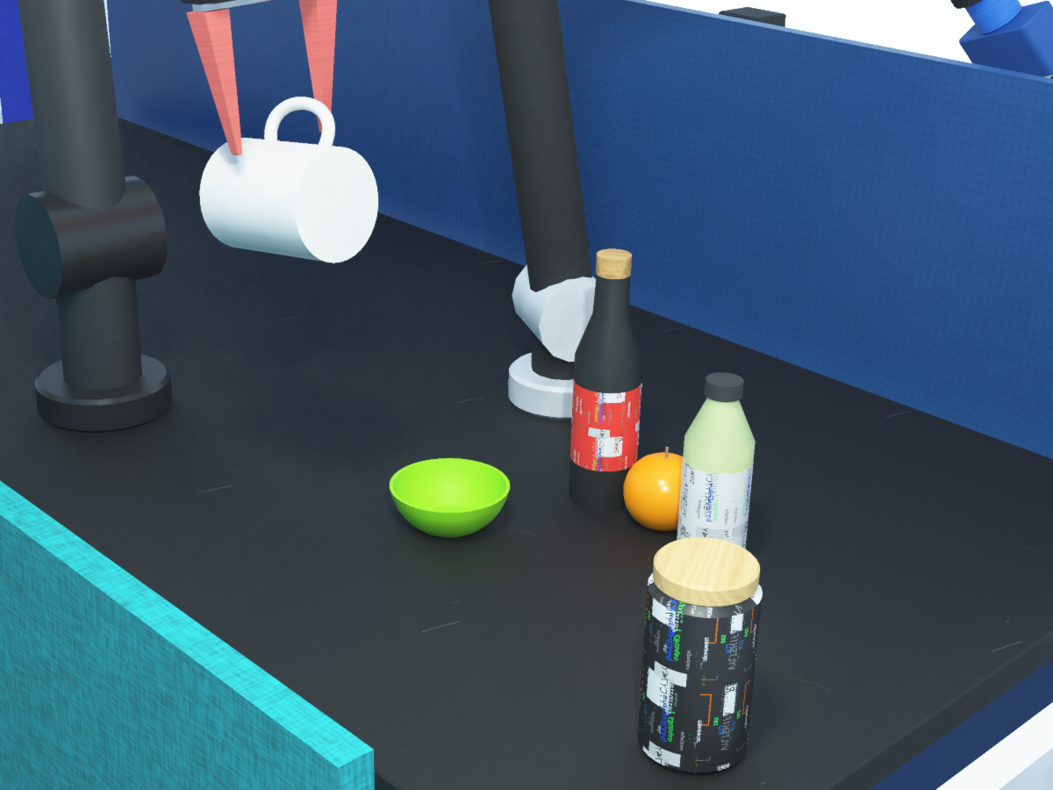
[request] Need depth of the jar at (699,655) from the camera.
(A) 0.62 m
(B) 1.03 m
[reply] B
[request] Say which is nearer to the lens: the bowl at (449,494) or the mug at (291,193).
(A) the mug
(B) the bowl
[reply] A
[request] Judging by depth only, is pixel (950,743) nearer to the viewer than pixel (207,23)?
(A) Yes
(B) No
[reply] B
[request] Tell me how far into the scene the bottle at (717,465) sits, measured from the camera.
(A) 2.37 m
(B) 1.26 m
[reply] B
